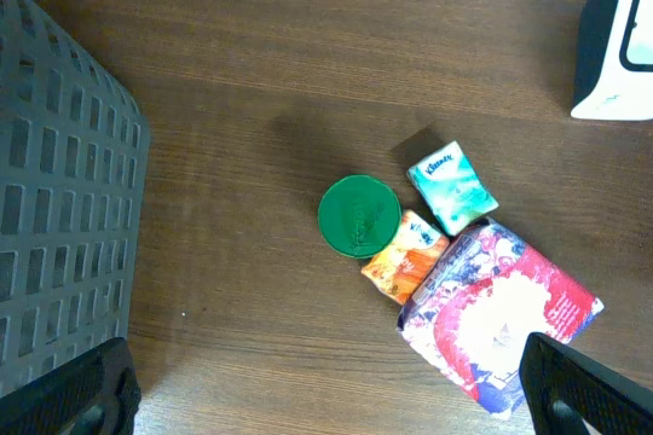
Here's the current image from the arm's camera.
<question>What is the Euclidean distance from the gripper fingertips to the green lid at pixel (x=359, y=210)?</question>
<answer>8.6 inches.</answer>
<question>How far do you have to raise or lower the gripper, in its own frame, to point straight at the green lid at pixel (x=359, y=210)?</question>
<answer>Down by 2.3 inches.</answer>
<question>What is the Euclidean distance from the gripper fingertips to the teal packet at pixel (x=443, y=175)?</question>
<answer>11.6 inches.</answer>
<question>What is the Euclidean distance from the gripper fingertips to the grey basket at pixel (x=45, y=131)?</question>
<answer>9.5 inches.</answer>
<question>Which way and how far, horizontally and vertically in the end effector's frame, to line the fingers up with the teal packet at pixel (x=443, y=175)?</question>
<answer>Right by 4.1 inches; down by 2.0 inches.</answer>
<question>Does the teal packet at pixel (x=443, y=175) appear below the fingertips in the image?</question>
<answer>No.</answer>
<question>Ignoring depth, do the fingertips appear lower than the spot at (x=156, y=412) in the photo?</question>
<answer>No.</answer>
